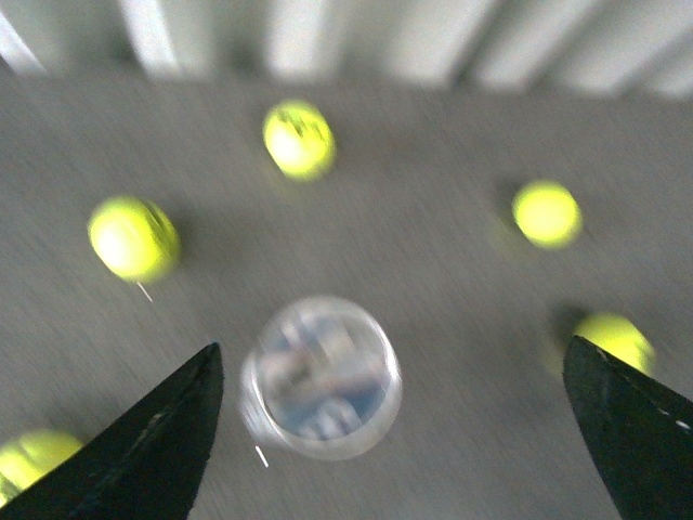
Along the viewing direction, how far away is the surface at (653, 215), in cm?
61.5 cm
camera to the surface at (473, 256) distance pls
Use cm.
52.0 cm
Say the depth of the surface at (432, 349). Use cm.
46.9 cm
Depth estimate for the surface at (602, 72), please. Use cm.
61.4 cm
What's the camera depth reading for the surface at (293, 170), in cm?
46.8 cm
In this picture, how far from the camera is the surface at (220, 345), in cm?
41.4 cm
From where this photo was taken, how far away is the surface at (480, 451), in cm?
44.9 cm
